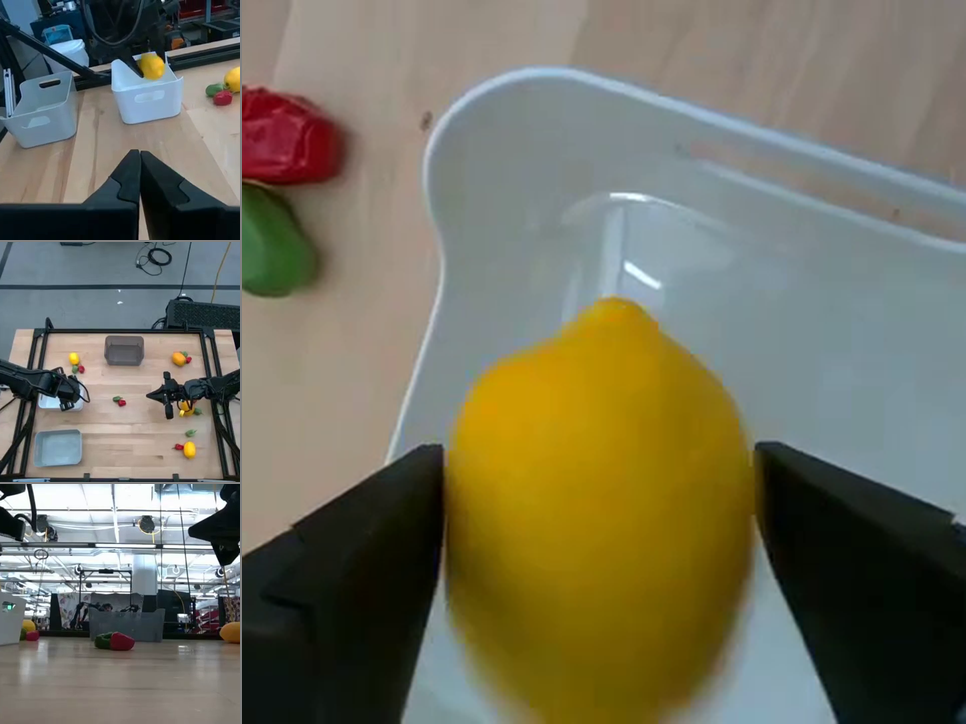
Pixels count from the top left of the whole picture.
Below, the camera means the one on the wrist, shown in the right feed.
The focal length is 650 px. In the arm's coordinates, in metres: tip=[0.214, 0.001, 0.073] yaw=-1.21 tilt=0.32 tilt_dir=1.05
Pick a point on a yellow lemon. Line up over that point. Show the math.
Yellow lemon: pixel (602, 501)
Where the gripper would land: (595, 482)
Error right in the picture ≈ 0.004 m
Error up in the picture ≈ 0.004 m
Picture right, in the arm's axes = (cos(yaw), sin(yaw)) = (cos(-1.21), sin(-1.21)) = (0.353, -0.936)
Picture up, in the arm's axes = (-sin(yaw), cos(yaw)) = (0.936, 0.353)
Move = error right × picture right + error up × picture up = 0.004 × (0.353, -0.936) + 0.004 × (0.936, 0.353) = (0.005, -0.002) m
Target = tip + move = (0.214, 0.001) + (0.005, -0.002) = (0.219, -0.001) m
Length of the move = √(0.005² + (-0.002)²) = 0.005 m
Lined up before the move (within 0.02 m)? 0.005 < 0.02, so yes
